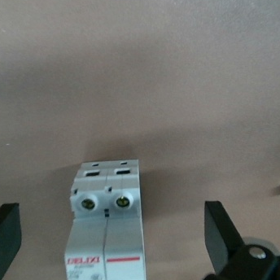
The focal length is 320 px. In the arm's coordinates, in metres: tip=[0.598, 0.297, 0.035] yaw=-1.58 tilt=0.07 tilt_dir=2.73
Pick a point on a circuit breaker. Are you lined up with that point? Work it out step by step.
Circuit breaker: at (105, 233)
Spot straight below the gripper: (112, 207)
Error right in the image ≈ -0.003 m
Error up in the image ≈ -0.007 m
Image right, in the arm's axes = (cos(yaw), sin(yaw)) = (cos(-1.58), sin(-1.58)) = (-0.009, -1.000)
Image up, in the arm's axes = (-sin(yaw), cos(yaw)) = (1.000, -0.009)
Move = error right × image right + error up × image up = -0.003 × (-0.009, -1.000) + (-0.007) × (1.000, -0.009) = (-0.007, 0.003) m
New position = tip + move = (0.598, 0.297) + (-0.007, 0.003) = (0.591, 0.300) m
Distance to move = √((-0.007)² + 0.003²) = 0.008 m
Lined up (within 0.02 m)? 0.008 < 0.02, so yes
